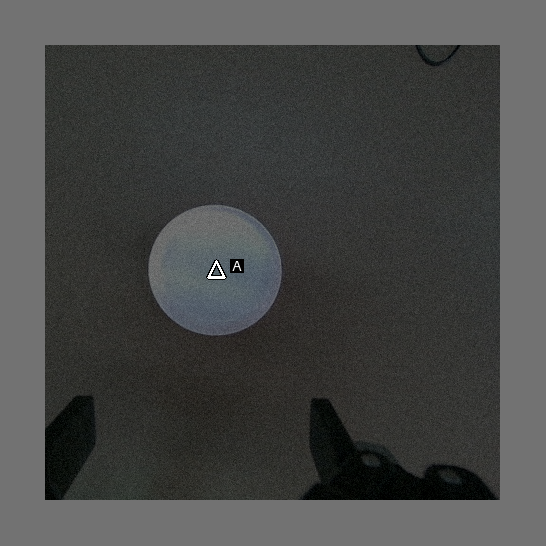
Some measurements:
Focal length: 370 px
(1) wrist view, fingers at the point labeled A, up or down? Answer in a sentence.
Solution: To face the point labeled A head-on, the arm should shift in its camera frame up.
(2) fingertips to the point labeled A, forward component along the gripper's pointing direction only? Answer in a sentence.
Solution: The axial distance from the jaws to the point labeled A is 0.366 m.
